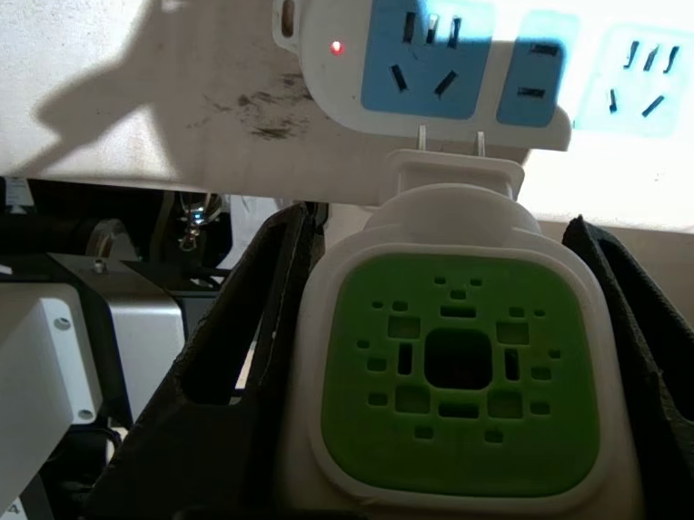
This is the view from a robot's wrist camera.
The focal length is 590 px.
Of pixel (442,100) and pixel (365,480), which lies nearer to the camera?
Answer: pixel (365,480)
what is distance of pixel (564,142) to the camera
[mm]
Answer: 179
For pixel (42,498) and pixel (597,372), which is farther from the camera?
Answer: pixel (42,498)
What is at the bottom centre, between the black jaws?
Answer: It is a white plug-in device with a green perforated front and two metal prongs.
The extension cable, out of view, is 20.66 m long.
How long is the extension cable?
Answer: The extension cable is 20.66 m long.
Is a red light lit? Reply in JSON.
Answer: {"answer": "yes"}
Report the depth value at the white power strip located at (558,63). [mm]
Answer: 165
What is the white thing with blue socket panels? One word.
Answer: Powerstrip
